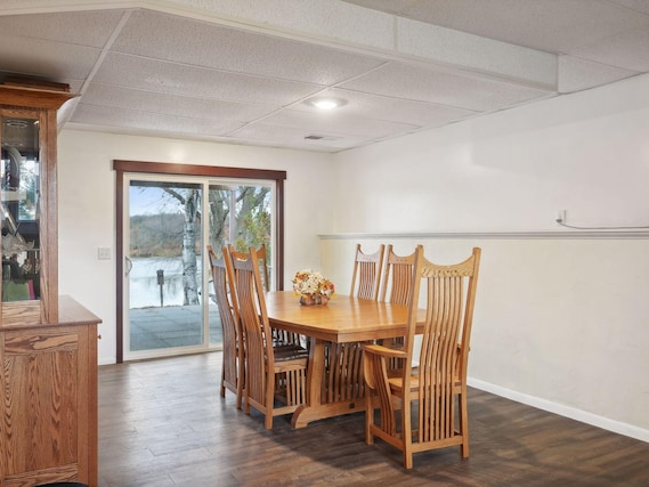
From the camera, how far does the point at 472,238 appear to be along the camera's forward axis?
14.9 feet

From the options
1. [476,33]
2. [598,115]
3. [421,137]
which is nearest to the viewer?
[476,33]

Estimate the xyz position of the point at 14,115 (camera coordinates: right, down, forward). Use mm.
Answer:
(-1504, -619, 2676)

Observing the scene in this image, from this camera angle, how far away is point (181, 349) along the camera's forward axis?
5.78 m

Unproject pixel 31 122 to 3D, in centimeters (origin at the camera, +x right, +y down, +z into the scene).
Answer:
(-144, -59, 271)

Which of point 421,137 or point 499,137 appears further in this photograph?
point 421,137

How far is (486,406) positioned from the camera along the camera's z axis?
3.99 m

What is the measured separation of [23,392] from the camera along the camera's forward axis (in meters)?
2.55

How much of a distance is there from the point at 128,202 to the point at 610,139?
4304mm

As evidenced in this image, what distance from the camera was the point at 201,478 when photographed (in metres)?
2.81

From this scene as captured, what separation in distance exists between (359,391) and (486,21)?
97.8 inches

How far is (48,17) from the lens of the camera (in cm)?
238

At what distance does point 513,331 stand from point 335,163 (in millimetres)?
3180

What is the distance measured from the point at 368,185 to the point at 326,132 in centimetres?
96

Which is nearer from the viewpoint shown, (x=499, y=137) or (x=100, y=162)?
(x=499, y=137)

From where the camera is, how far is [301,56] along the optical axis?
294cm

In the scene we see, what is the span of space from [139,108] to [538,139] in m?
3.03

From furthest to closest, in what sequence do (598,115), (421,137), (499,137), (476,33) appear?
(421,137) → (499,137) → (598,115) → (476,33)

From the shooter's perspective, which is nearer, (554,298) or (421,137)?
(554,298)

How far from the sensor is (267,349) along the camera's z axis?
352cm

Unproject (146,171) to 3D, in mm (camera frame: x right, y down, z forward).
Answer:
(-1783, -720, 5521)

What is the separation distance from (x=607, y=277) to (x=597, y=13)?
1.70 metres

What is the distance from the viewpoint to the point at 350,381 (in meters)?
3.81
